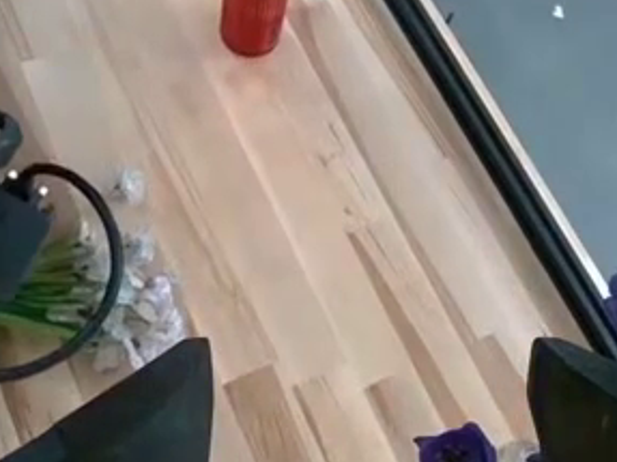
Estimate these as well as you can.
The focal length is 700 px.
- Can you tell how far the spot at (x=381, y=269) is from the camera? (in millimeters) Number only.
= 539
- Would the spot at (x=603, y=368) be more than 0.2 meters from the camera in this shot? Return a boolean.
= false
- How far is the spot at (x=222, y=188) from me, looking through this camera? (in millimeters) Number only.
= 542
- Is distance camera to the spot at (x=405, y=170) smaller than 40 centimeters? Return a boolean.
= false
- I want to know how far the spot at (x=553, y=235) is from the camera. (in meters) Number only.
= 0.565
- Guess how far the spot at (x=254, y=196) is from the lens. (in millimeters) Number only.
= 544
